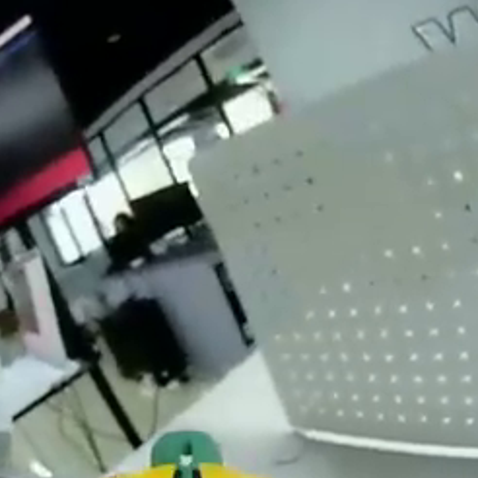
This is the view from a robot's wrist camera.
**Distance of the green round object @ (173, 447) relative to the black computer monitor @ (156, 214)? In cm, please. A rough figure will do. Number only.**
302

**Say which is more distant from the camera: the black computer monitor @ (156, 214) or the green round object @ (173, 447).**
black computer monitor

